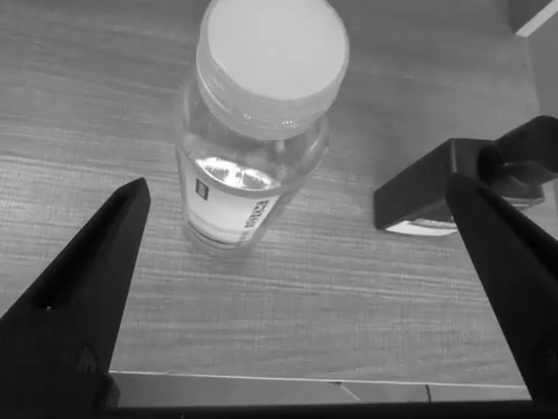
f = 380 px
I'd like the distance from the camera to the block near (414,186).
258 mm.
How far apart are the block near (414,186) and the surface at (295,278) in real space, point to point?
108 mm.
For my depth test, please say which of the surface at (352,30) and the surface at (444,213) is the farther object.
The surface at (352,30).
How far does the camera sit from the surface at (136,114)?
297 mm.
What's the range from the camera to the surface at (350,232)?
307 mm.
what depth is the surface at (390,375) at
283 mm.
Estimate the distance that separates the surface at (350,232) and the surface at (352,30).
198 mm.
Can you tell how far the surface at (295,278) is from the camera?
288 mm.
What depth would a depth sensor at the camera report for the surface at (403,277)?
307 mm.
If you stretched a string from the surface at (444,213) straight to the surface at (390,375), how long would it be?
127 mm.
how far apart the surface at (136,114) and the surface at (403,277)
250 mm.
